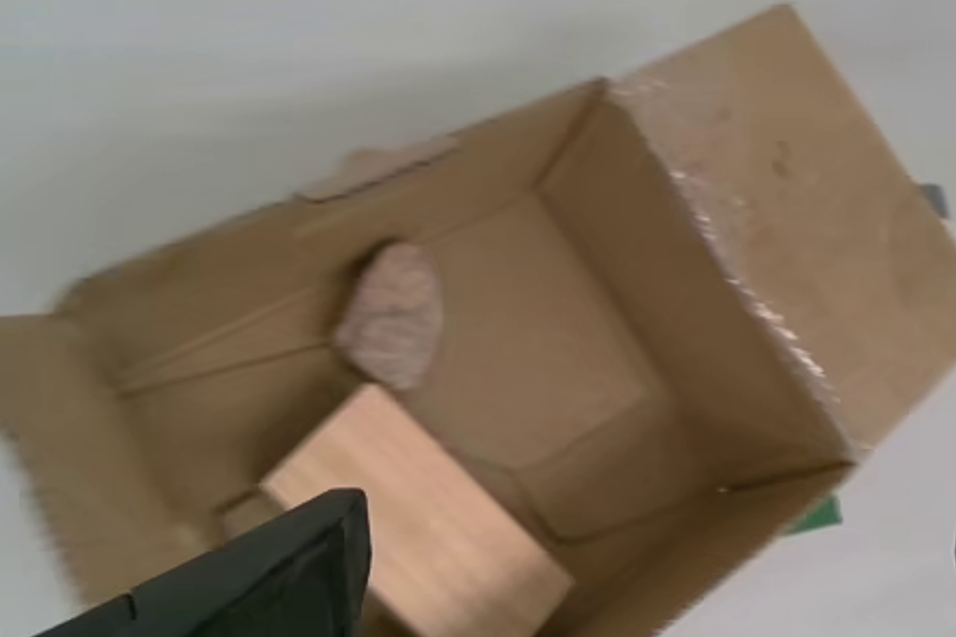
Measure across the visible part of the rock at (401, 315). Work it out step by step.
Actual size ≈ 4.2 cm
Edge pixels: (355, 294), (438, 333)
Apparent size = √((438 - 355)² + (333 - 294)²) = 92 px
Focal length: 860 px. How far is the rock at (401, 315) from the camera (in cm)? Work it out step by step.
Distance = focal length × actual size / apparent size = 860 × 4.2 / 92 = 39.3 cm
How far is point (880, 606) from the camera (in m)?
0.47
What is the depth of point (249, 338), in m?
0.38
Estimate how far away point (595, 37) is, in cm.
49.2
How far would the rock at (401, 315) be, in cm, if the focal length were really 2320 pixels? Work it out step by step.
Distance = focal length × actual size / apparent size = 2320 × 4.2 / 92 = 105.9 cm
